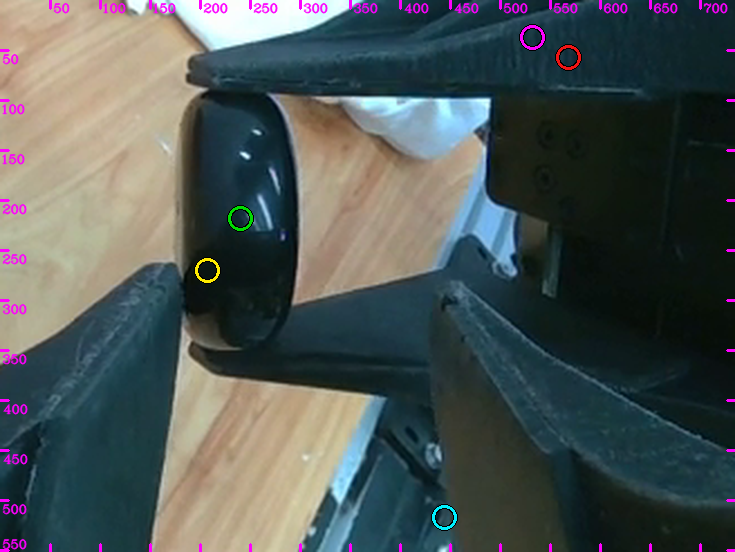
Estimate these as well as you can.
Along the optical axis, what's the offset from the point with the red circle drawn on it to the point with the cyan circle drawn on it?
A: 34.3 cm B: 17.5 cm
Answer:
A
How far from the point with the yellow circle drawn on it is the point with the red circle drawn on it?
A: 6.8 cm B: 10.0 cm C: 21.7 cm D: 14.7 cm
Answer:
A
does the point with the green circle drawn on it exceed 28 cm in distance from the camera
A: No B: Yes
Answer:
A
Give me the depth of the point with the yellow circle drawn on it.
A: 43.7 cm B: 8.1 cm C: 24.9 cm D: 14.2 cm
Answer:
D
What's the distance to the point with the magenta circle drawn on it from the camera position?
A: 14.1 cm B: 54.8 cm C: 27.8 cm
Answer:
A
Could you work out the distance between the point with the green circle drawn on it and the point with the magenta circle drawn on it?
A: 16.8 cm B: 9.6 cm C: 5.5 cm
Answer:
C
